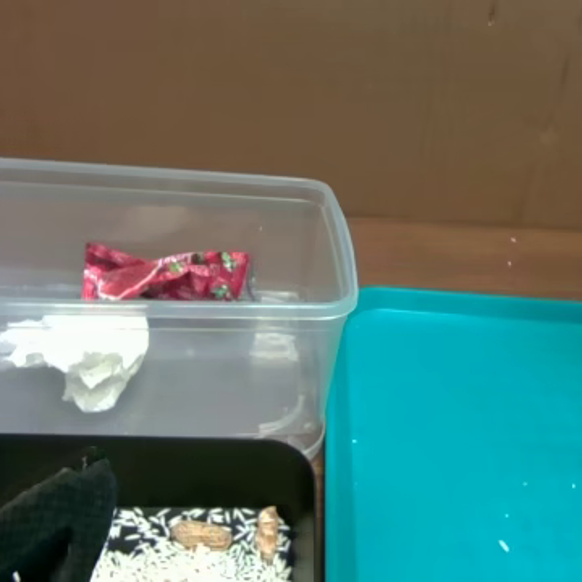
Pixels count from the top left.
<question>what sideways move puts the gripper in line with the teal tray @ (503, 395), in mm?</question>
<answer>98 right</answer>
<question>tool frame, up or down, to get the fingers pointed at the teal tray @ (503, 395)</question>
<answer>down</answer>
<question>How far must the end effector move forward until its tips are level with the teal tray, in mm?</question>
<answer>233</answer>
